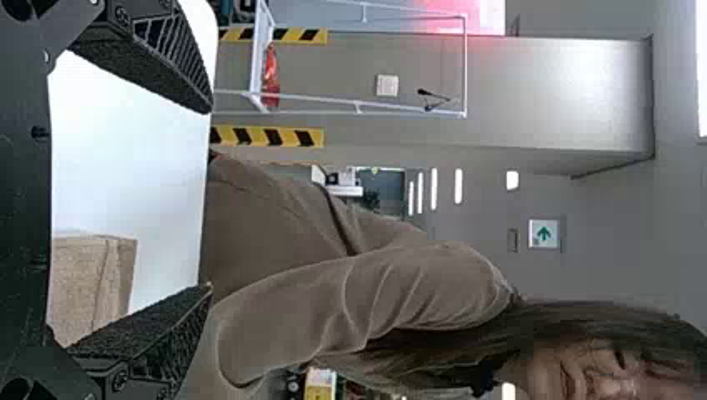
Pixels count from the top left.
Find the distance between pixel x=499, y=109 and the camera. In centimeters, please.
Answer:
208.5 centimeters
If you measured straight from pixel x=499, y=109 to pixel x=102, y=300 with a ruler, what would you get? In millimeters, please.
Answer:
2132 millimeters
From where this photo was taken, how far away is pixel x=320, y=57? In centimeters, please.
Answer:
217.3 centimeters
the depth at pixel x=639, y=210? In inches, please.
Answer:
83.5 inches
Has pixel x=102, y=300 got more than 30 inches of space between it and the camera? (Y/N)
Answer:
N
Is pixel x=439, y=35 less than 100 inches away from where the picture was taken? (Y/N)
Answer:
Y
